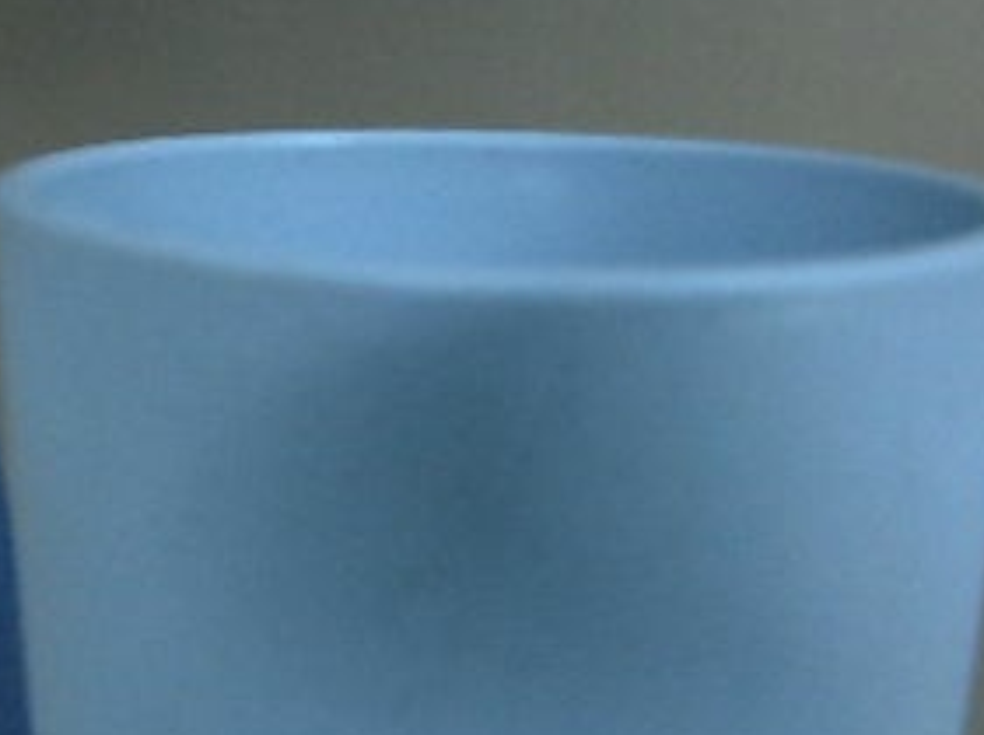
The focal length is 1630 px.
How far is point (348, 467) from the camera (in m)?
0.113
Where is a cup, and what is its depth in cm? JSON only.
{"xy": [502, 498], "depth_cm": 11.2}
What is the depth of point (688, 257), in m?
0.175
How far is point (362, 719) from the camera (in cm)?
11.7
